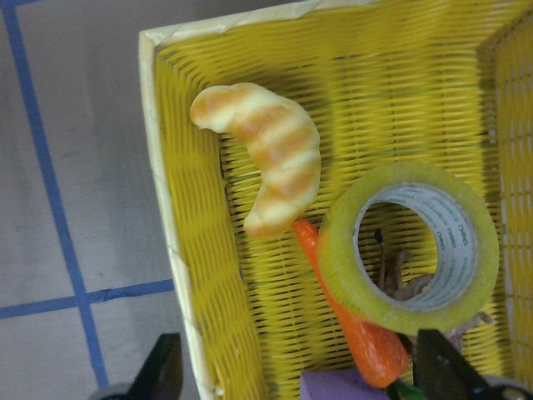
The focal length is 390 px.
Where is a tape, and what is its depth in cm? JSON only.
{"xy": [458, 218], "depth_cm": 25.8}
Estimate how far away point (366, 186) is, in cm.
25.2
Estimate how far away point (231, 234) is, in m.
0.30
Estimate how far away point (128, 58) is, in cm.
28.9
